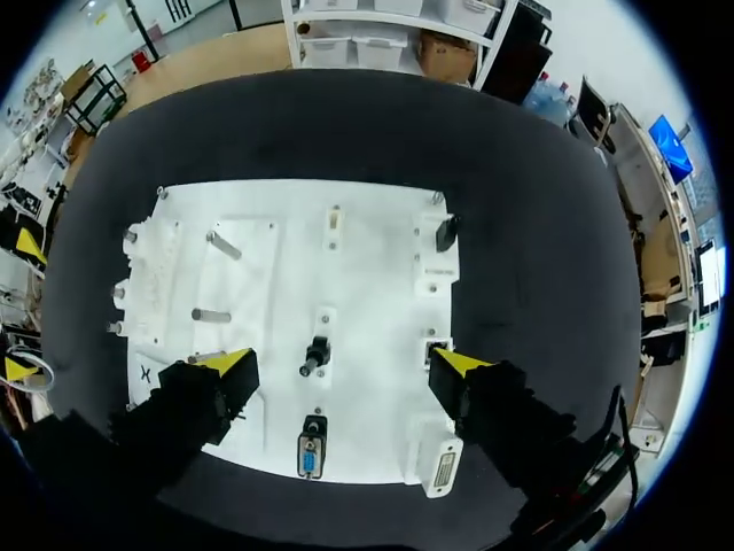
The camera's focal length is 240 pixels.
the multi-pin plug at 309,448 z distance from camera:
11 centimeters.
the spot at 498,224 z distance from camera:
20 centimeters.
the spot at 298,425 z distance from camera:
15 centimeters.
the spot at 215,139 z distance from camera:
22 centimeters.
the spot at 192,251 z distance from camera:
18 centimeters.
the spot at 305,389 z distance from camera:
16 centimeters.
